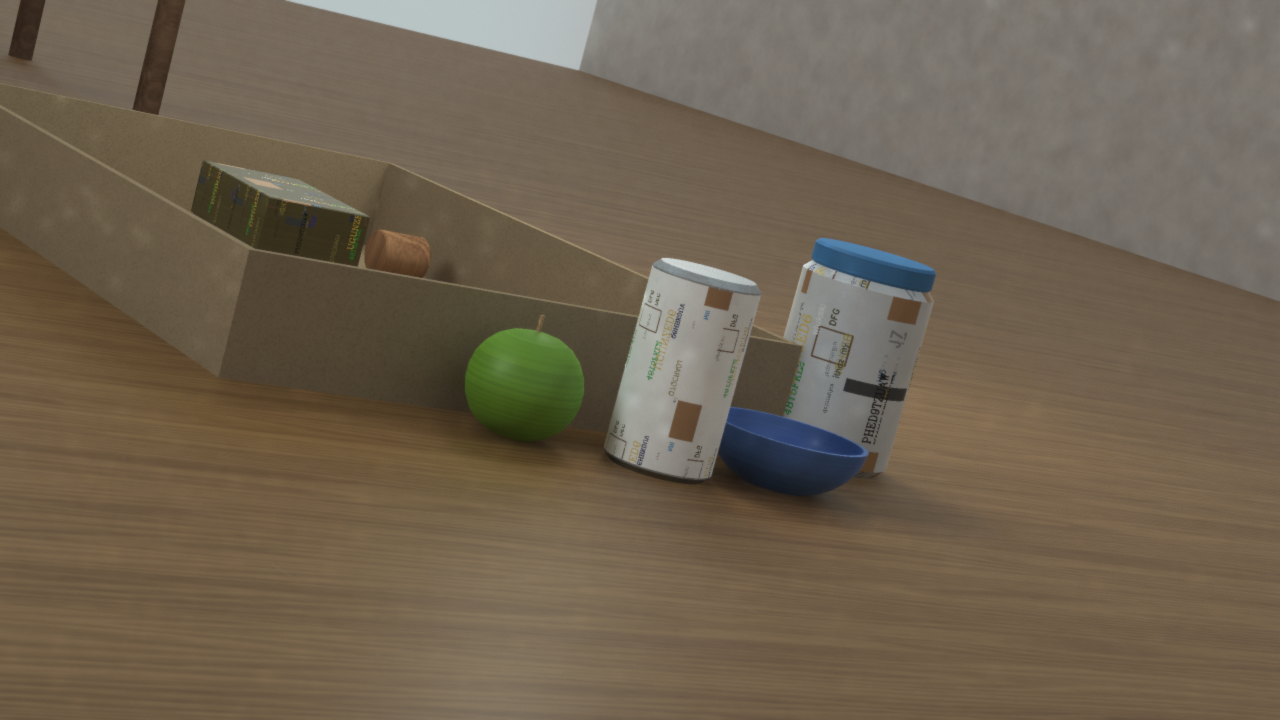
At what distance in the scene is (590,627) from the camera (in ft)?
3.560

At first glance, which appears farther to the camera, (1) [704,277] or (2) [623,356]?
(2) [623,356]

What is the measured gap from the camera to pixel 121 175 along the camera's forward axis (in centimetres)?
156.5

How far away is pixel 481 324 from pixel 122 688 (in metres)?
0.664

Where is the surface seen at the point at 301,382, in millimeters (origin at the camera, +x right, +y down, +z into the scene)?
(-195, 13, 1436)

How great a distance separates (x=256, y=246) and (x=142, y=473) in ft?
1.913

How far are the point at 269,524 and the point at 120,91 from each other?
1873 mm

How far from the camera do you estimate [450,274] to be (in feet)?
6.540

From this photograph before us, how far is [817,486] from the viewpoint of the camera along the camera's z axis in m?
1.501

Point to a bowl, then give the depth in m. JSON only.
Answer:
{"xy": [785, 459], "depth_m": 1.483}

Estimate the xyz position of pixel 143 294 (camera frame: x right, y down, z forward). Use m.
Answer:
(-0.300, -0.040, 1.507)

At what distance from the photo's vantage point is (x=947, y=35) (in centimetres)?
579.3

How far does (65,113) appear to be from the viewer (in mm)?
1940

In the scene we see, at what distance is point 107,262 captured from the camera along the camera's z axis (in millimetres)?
1558

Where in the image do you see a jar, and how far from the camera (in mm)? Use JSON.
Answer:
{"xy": [857, 343], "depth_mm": 1610}

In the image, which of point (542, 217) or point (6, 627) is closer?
point (6, 627)

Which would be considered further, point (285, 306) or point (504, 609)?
point (285, 306)

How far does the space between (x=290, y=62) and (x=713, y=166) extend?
0.769m

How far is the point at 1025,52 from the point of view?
5.580 m
